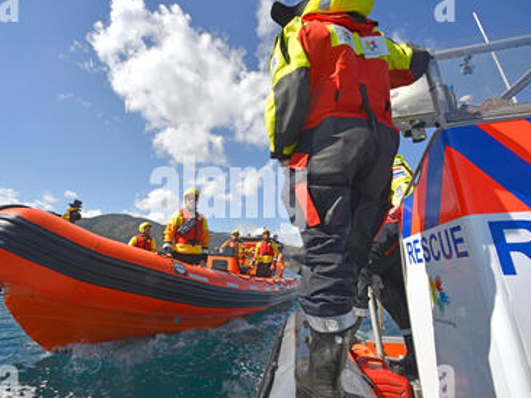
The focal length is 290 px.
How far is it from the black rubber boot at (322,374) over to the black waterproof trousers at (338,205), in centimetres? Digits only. 66.8
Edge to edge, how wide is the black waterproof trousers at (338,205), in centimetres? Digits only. 41.3
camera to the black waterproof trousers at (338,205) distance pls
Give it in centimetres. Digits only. 115.0
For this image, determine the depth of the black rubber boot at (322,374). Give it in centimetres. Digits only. 114.7
